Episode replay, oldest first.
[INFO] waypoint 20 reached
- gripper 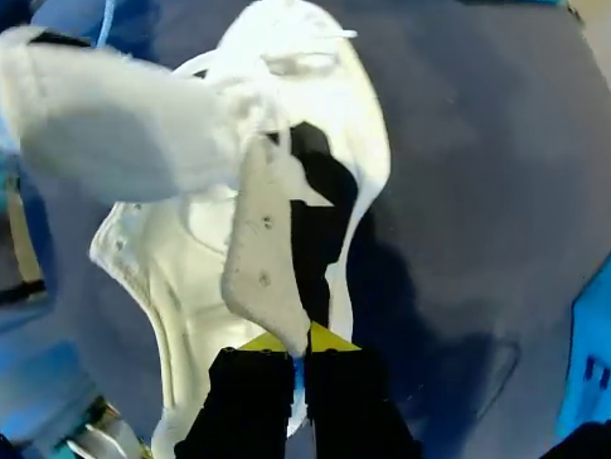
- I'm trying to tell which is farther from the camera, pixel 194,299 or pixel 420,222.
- pixel 420,222
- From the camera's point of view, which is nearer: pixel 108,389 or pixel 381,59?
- pixel 381,59
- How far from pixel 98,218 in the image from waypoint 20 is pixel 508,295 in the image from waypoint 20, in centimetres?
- roughly 43.4 centimeters
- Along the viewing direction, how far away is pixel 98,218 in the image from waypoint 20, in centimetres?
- roughly 21.9 centimeters
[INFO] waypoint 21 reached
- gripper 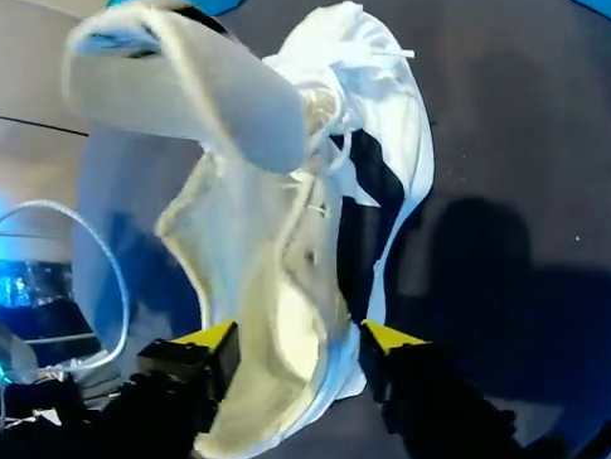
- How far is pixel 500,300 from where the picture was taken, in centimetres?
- roughly 13.4 centimeters
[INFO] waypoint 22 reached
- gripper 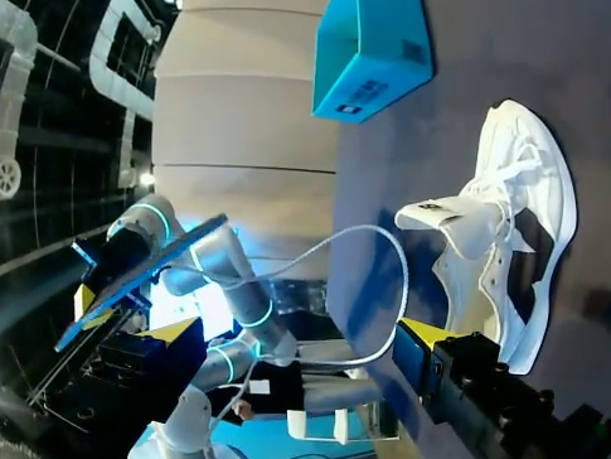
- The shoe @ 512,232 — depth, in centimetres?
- roughly 16.1 centimeters
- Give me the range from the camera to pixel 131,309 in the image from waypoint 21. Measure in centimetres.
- roughly 34.2 centimeters
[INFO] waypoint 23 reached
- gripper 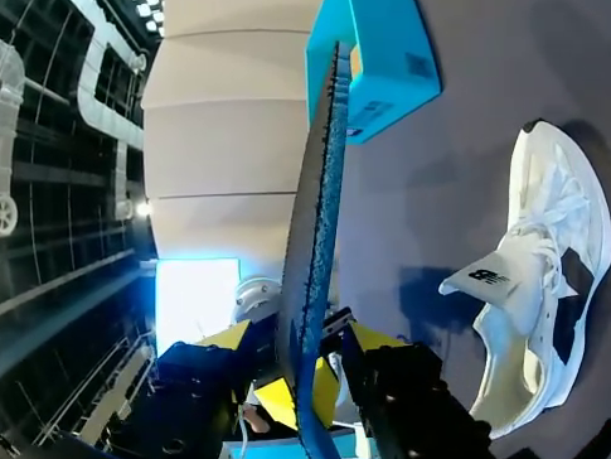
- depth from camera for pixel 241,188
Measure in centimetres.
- roughly 181.4 centimeters
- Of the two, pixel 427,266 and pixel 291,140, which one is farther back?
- pixel 291,140
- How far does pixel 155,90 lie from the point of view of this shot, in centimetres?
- roughly 149.2 centimeters
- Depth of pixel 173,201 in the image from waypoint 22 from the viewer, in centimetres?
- roughly 188.0 centimeters
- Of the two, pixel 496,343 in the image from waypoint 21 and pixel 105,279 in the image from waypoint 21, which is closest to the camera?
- pixel 496,343 in the image from waypoint 21
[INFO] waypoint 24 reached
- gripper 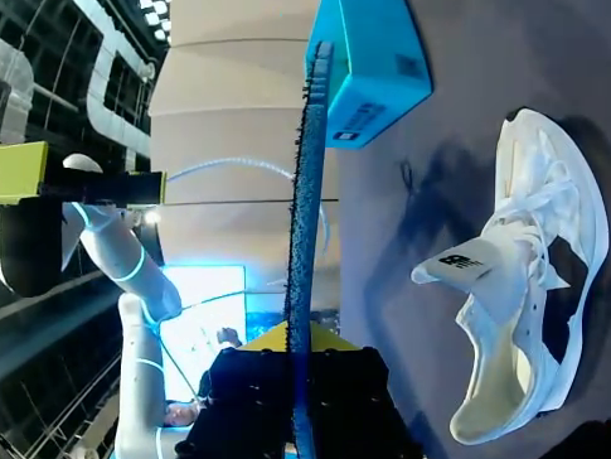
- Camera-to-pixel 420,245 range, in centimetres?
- roughly 43.0 centimeters
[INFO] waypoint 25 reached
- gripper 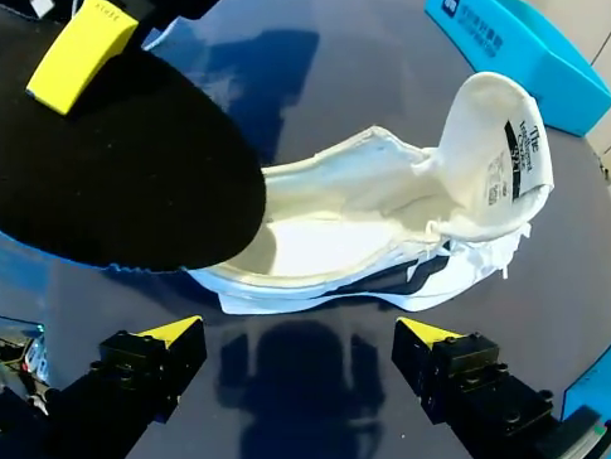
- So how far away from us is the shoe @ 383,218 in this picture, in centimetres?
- roughly 21.4 centimeters
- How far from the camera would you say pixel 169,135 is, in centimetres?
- roughly 7.8 centimeters
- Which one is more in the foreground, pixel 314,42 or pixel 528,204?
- pixel 528,204
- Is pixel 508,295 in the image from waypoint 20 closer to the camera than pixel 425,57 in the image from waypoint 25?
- yes
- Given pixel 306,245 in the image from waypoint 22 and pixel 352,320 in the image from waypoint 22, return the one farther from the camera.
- pixel 306,245 in the image from waypoint 22
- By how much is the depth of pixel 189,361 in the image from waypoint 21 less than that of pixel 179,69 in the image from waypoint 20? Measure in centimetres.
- 12.9 centimeters
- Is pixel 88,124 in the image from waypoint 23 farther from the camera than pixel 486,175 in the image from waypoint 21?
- yes
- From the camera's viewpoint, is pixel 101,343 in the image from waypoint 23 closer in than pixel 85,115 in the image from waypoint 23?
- no
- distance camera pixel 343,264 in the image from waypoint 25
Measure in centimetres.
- roughly 20.7 centimeters
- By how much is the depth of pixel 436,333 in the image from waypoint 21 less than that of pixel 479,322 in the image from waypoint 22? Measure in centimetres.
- 7.6 centimeters
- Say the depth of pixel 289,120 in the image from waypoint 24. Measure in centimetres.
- roughly 172.0 centimeters
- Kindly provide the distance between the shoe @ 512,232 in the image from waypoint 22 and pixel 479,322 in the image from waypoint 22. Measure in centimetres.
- roughly 12.2 centimeters
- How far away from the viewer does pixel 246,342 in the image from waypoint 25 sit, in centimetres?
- roughly 19.9 centimeters
